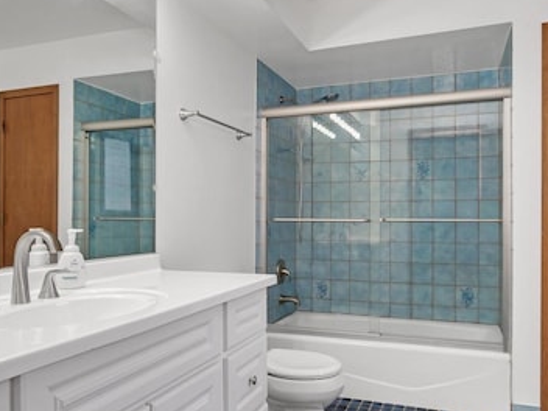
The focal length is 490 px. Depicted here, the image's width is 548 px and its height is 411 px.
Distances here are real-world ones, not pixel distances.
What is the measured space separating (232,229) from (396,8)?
5.20 ft

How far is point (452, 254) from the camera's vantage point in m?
3.40

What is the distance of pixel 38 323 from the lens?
50.5 inches

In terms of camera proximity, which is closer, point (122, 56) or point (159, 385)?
point (159, 385)

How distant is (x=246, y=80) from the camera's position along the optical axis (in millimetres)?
3043

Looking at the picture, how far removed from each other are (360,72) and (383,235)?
3.88 ft

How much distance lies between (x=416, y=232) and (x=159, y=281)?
223 centimetres

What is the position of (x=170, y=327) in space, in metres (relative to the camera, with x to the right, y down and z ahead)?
(-0.26, 0.31, 1.22)

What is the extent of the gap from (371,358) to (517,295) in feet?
2.83

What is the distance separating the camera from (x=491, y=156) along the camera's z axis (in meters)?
3.25

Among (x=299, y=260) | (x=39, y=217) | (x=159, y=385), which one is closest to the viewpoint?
(x=159, y=385)

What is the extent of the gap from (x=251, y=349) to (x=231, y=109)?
1.54 m

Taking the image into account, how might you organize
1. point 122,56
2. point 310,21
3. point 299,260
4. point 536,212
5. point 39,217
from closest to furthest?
point 39,217, point 122,56, point 536,212, point 310,21, point 299,260

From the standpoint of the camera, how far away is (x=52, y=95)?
1.63 m

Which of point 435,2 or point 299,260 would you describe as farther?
point 299,260

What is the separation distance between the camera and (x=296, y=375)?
7.08 ft

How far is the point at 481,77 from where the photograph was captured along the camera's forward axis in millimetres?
3438

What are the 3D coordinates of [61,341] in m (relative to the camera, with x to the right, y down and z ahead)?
(-0.38, 0.24, 0.86)

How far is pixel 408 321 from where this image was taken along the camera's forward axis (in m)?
3.39

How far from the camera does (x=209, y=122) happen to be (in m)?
2.56

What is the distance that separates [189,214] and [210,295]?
3.32ft

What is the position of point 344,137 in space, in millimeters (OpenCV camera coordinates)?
(515, -485, 3567)

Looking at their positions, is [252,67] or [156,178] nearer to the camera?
[156,178]
